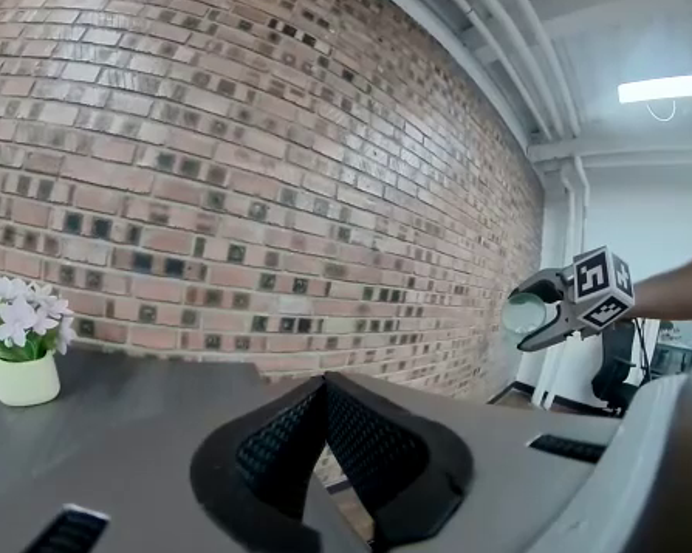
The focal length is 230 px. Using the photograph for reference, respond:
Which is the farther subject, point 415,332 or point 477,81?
point 477,81

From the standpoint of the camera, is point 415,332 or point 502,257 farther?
point 502,257

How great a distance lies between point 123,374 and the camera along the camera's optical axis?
35.0 centimetres

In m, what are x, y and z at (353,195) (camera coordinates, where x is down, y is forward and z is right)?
(-0.252, 0.705, 0.026)

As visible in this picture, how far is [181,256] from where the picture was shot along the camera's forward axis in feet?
1.521

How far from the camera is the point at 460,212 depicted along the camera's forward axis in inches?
42.35

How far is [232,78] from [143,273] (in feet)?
1.764

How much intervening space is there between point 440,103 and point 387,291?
3.028 ft

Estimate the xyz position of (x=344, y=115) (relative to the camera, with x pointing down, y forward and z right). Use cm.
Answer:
(-50.6, 63.7, 0.2)

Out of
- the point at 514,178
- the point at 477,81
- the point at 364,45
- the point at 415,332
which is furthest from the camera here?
the point at 514,178

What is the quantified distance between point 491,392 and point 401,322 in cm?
166.3

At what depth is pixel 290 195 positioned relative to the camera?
0.588m

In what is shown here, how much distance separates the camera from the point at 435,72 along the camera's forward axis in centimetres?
86.9

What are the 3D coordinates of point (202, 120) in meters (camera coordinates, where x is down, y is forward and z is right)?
(-0.370, 0.424, -0.341)

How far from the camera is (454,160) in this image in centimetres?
100.2

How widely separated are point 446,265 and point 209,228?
976 mm

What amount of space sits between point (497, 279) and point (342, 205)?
1332 mm

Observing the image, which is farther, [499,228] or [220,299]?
[499,228]

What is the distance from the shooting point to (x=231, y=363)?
56.2 centimetres

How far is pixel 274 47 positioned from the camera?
0.470 meters

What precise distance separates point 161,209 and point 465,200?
1.247 meters

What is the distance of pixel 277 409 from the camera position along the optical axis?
0.252ft

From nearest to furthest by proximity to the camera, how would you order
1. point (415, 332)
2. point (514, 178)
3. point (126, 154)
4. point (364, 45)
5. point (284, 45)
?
1. point (126, 154)
2. point (284, 45)
3. point (364, 45)
4. point (415, 332)
5. point (514, 178)
